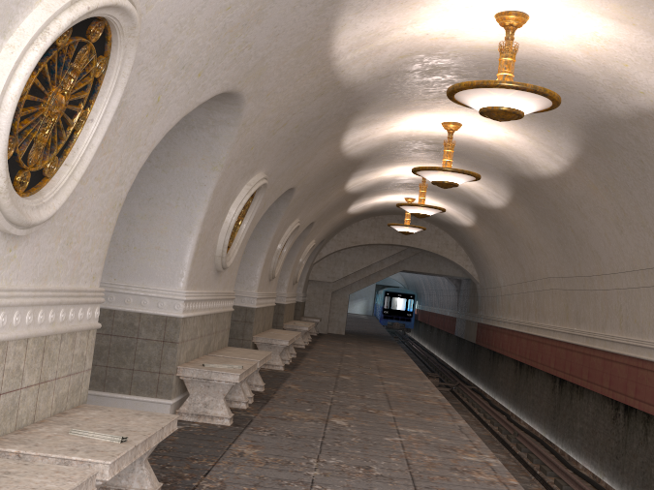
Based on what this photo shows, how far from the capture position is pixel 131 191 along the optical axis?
8.15 meters

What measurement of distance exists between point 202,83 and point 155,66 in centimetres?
96

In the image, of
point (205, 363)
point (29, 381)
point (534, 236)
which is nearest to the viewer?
point (29, 381)

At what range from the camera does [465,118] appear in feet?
39.3

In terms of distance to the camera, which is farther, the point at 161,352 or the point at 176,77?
the point at 161,352

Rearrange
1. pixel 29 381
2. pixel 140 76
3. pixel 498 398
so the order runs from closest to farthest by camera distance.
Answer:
pixel 29 381, pixel 140 76, pixel 498 398

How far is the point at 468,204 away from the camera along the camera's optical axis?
1979 centimetres

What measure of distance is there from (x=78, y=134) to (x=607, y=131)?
278 inches

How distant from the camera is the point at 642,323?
1164 centimetres

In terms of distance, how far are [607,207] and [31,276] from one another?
9.25m

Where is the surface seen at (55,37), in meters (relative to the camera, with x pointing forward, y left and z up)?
(3.44, 1.08, 0.83)

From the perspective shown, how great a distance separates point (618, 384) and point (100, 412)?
30.4 feet

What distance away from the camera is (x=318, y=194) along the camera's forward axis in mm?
15511

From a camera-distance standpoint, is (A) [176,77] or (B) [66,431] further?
(A) [176,77]

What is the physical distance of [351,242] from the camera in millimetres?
26770

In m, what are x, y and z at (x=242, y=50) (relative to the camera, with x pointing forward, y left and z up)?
(6.05, 0.59, 1.37)

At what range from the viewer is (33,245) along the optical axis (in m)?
4.27

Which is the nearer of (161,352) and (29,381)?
(29,381)

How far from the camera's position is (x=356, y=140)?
1256 cm

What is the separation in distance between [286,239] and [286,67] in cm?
833

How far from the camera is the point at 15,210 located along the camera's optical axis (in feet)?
12.2

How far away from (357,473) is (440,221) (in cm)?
1878

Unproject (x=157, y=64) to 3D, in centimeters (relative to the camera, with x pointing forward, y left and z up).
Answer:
(492, 97, 103)
